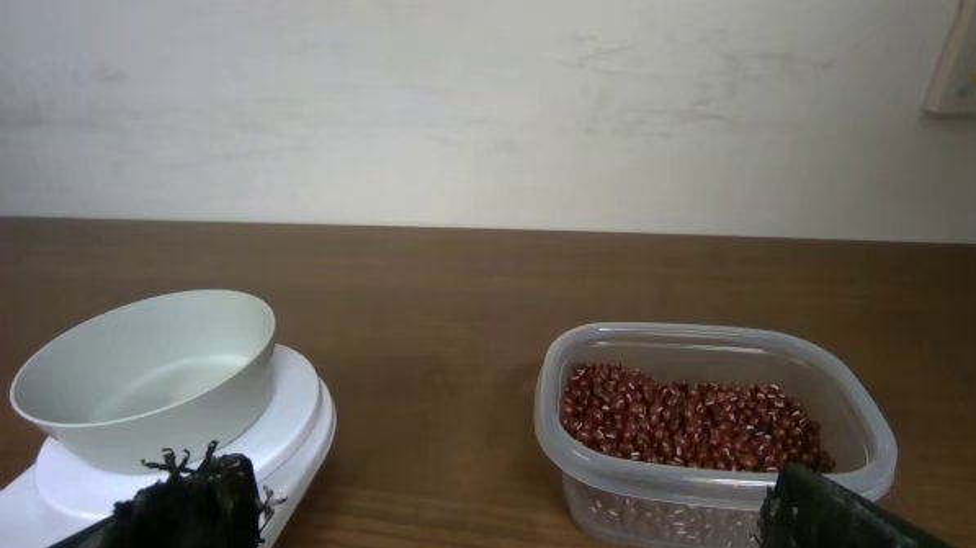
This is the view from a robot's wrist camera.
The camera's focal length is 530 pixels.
The lateral correction needed for the scale at pixel (62, 493) is to the left.
The vertical component of the scale at pixel (62, 493)'s offset from the gripper axis, in the wrist image, is 12.9 centimetres down.
The z-distance from the camera to the scale at pixel (62, 493) is 26.3 centimetres.
